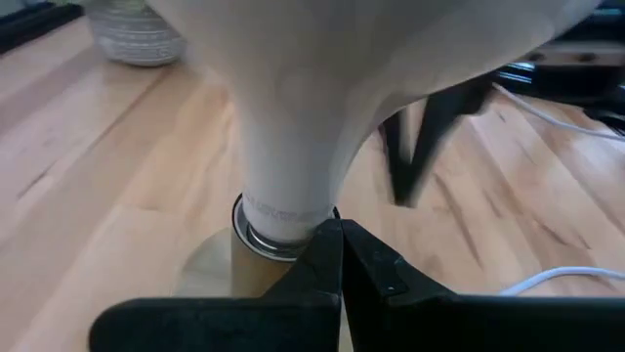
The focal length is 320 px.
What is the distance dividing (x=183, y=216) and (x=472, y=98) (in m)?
0.18

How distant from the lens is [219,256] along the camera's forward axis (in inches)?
7.42

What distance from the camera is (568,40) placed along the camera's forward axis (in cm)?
13.5

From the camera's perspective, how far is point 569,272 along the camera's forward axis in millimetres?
228

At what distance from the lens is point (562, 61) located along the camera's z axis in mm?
140

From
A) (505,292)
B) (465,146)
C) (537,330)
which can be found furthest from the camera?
(465,146)

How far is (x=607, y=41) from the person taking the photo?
0.432 ft

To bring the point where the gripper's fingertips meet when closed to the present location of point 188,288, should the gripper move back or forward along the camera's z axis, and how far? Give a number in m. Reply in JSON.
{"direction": "forward", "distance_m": 0.062}

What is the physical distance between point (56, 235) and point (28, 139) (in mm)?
100

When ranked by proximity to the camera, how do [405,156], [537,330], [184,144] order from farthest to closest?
[184,144], [405,156], [537,330]

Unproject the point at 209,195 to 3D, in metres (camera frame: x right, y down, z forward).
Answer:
(-0.074, 0.011, 0.221)

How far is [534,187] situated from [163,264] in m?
0.32

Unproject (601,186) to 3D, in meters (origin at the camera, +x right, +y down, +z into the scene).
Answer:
(0.295, 0.008, 0.323)

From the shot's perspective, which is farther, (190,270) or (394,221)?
(394,221)

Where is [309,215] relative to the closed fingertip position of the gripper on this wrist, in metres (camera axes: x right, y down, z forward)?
(-0.012, -0.006, 0.000)

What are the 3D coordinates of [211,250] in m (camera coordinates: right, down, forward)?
(-0.063, 0.043, 0.190)

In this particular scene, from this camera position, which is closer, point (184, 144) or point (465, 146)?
point (184, 144)

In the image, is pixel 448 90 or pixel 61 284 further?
pixel 61 284

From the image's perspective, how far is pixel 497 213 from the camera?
0.26 meters

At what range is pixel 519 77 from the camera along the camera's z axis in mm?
464

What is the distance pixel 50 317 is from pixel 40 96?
21.0cm

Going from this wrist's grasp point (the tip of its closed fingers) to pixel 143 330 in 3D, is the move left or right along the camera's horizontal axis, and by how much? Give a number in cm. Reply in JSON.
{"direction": "left", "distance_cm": 3.0}

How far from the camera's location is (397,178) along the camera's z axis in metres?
0.13

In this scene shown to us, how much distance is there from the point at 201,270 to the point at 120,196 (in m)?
0.08

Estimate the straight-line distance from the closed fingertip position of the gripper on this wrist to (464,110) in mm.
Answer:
97

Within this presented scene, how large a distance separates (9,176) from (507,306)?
0.28m

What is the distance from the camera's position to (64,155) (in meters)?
0.22
